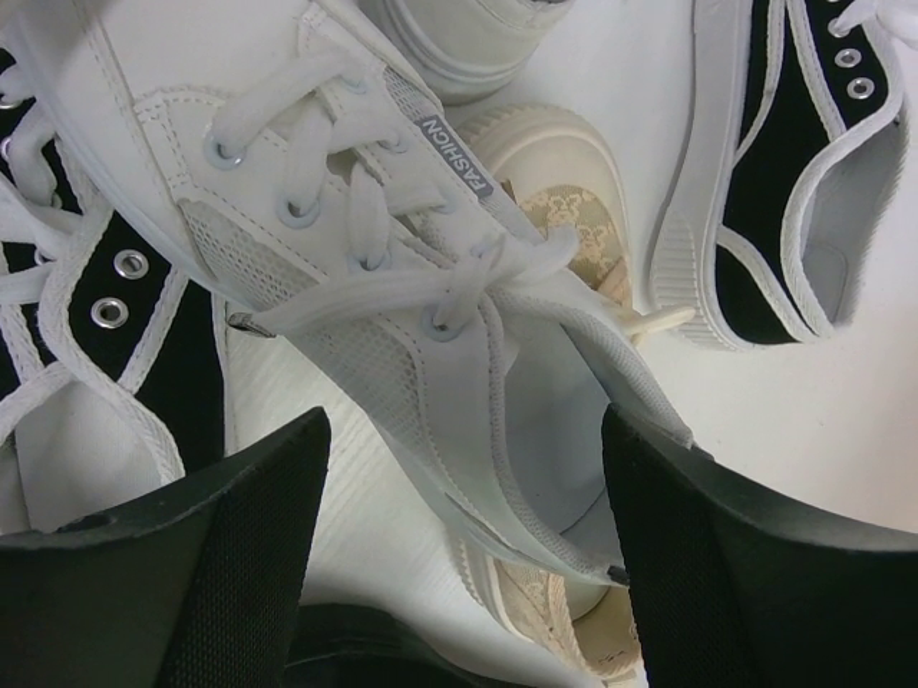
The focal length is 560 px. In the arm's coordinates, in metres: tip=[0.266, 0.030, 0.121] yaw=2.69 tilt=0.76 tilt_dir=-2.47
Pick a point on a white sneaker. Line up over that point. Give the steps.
White sneaker: at (266, 149)
Where the gripper would land: (460, 416)
Offset right in the picture ≈ -0.043 m
Offset up in the picture ≈ 0.067 m
Picture right, in the arm's axes = (cos(yaw), sin(yaw)) = (cos(2.69), sin(2.69)) = (-0.900, 0.436)
Picture up, in the arm's axes = (-sin(yaw), cos(yaw)) = (-0.436, -0.900)
Move = offset right * picture right + offset up * picture up = -0.043 * (-0.900, 0.436) + 0.067 * (-0.436, -0.900) = (0.009, -0.079) m
Target = tip + move = (0.266, 0.030) + (0.009, -0.079) = (0.275, -0.049) m
Distance to move = sqrt(0.009^2 + (-0.079)^2) = 0.080 m
Lined up before the move (within 0.02 m)? 0.080 >= 0.02, so no
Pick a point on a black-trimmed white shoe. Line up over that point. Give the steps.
Black-trimmed white shoe: at (112, 344)
Where the gripper would land: (460, 416)
Offset right in the picture ≈ -0.086 m
Offset up in the picture ≈ 0.019 m
Picture right, in the arm's axes = (cos(yaw), sin(yaw)) = (cos(2.69), sin(2.69)) = (-0.900, 0.436)
Picture up, in the arm's axes = (-sin(yaw), cos(yaw)) = (-0.436, -0.900)
Move = offset right * picture right + offset up * picture up = -0.086 * (-0.900, 0.436) + 0.019 * (-0.436, -0.900) = (0.069, -0.055) m
Target = tip + move = (0.266, 0.030) + (0.069, -0.055) = (0.335, -0.025) m
Distance to move = sqrt(0.069^2 + (-0.055)^2) = 0.088 m
Lined up before the move (within 0.02 m)? 0.088 >= 0.02, so no
